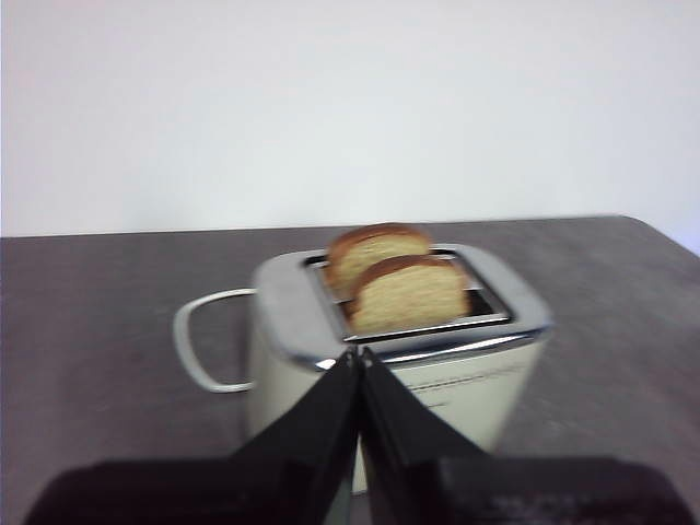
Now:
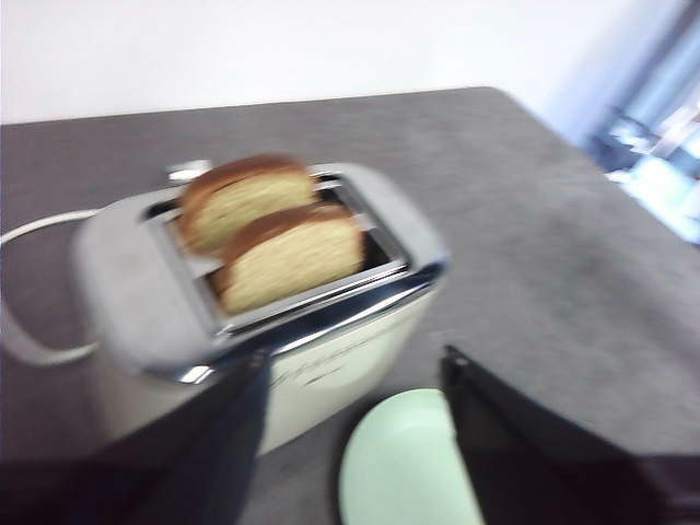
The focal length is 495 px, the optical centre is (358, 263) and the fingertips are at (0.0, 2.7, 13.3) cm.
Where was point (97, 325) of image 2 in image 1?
[262, 322]
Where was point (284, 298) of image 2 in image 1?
[400, 328]
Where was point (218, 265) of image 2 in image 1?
[350, 298]
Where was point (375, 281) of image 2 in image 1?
[478, 325]
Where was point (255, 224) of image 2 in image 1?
[379, 264]
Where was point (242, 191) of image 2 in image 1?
[372, 247]
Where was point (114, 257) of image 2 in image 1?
[278, 284]
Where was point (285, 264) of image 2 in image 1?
[401, 300]
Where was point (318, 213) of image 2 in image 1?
[429, 260]
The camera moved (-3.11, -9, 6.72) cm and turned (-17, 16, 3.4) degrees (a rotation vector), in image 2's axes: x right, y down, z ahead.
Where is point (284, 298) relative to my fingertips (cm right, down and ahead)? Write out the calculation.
In image 1: (400, 328)
Lens distortion: small
Without the rotation = (400, 328) rotated by (17, -16, -3.4) degrees = (259, 181)
Disparity in y = 181 - 298 = -117 px
Pixels from centre = 181 - 263 = -82 px
Depth = (focal length * move down - pixels from centre * move ahead) / disparity = (495 * (-9) - (-82) * 6.72) / (-117) = (-4455 - (-551.04)) / (-117) = -3903.96 / (-117) = 33.4 cm
Right of the camera = (x - centre x) * depth / focal length = (284 - 358) * 33.4 / 495 = -5.0 cm
Down from the camera = (y - centre y) * depth / focal length = (298 - 263) * 33.4 / 495 = 2.4 cm
Offset = (right, down, depth) - fingertips = (-5.0, 2.4, 33.4) - (0.0, 2.7, 13.3) = (-5.0, -0.3, 20.1) cm
Is that point where the fingertips would close? no
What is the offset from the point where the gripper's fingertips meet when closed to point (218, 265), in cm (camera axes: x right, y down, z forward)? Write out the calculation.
In image 1: (350, 298)
Lens distortion: small
Without the rotation = (350, 298) rotated by (17, -16, -3.4) degrees = (202, 151)
Disparity in y = 151 - 265 = -114 px
Pixels from centre = 151 - 263 = -112 px
Depth = (focal length * move down - pixels from centre * move ahead) / disparity = (495 * (-9) - (-112) * 6.72) / (-114) = (-4455 - (-752.64)) / (-114) = -3702.36 / (-114) = 32.5 cm
Right of the camera = (x - centre x) * depth / focal length = (218 - 358) * 32.5 / 495 = -9.2 cm
Down from the camera = (y - centre y) * depth / focal length = (265 - 263) * 32.5 / 495 = 0.1 cm
Offset = (right, down, depth) - fingertips = (-9.2, 0.1, 32.5) - (0.0, 2.7, 13.3) = (-9.2, -2.6, 19.2) cm
Is that point where the fingertips would close? no
